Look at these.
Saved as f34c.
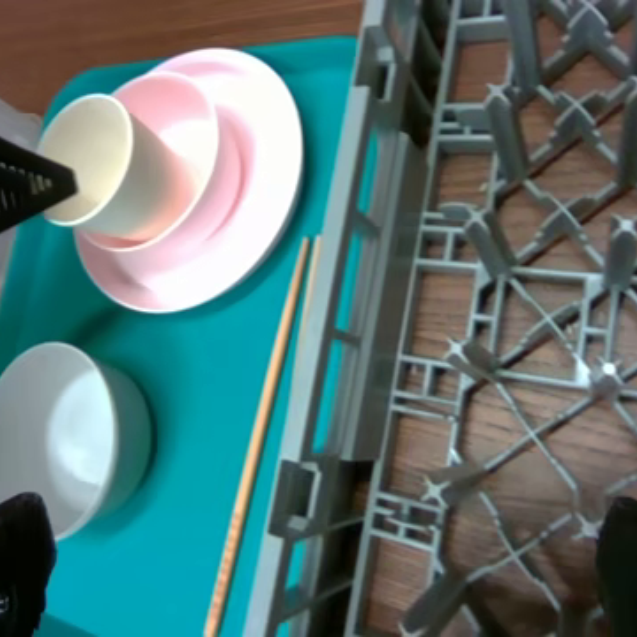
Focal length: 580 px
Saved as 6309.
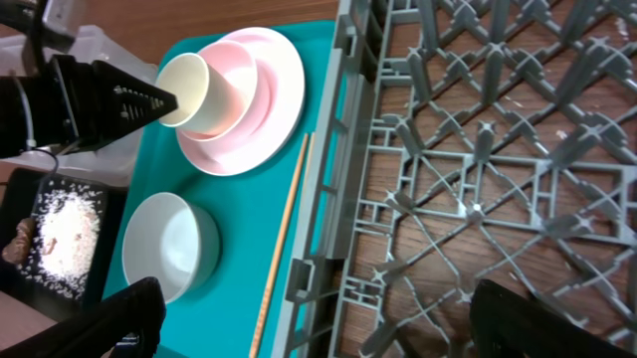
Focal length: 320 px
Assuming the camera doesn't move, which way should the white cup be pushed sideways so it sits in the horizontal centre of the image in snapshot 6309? right
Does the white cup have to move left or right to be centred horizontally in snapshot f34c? right
